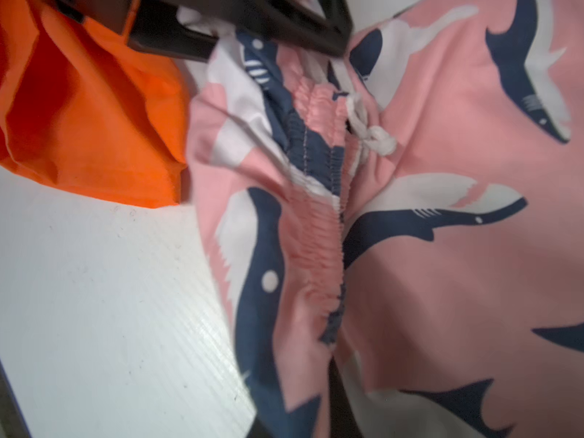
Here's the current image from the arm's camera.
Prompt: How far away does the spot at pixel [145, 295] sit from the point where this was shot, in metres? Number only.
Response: 0.146

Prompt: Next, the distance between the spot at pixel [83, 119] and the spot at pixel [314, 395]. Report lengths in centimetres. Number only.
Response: 22.2

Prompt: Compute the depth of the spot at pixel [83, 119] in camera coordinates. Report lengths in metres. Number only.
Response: 0.180

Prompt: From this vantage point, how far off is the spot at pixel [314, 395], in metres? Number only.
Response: 0.058

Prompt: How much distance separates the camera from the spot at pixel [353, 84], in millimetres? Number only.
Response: 115

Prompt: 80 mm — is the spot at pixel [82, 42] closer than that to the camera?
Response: No

